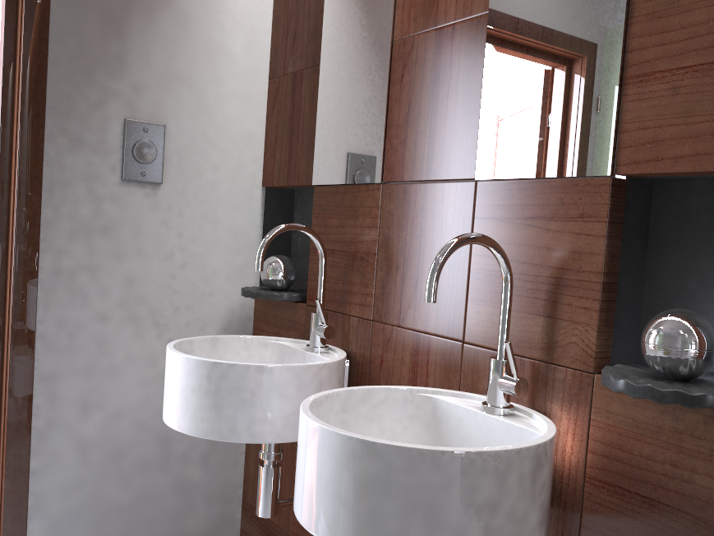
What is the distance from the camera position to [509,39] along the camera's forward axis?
1.35 metres

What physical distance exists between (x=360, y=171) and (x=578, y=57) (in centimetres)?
66

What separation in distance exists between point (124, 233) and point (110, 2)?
60cm

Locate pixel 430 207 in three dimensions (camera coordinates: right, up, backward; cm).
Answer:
(16, 13, -153)

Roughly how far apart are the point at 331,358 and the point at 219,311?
576 millimetres

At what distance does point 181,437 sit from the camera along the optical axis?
2.12 metres

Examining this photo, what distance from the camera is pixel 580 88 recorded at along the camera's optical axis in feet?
3.94

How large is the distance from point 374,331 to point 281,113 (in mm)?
771

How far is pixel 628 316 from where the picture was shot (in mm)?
1207

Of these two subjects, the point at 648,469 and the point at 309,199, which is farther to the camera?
the point at 309,199

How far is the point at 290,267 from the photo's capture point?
2.03 m

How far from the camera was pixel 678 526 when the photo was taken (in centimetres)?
103

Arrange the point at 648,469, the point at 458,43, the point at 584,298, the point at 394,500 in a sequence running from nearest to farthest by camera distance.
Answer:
the point at 394,500 → the point at 648,469 → the point at 584,298 → the point at 458,43

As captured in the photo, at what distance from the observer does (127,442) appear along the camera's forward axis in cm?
204

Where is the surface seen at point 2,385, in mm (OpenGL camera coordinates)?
(-921, -307, -1916)

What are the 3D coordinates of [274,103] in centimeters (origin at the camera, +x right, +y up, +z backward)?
(-24, 48, -214)

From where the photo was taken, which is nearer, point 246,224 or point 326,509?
point 326,509

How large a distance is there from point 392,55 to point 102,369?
1125 mm

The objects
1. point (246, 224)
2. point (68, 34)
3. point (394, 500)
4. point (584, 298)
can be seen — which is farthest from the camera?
point (246, 224)

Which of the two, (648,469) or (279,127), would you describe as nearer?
(648,469)

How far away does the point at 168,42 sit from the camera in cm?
201

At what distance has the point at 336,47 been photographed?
1.86 meters

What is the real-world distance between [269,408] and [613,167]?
0.83m
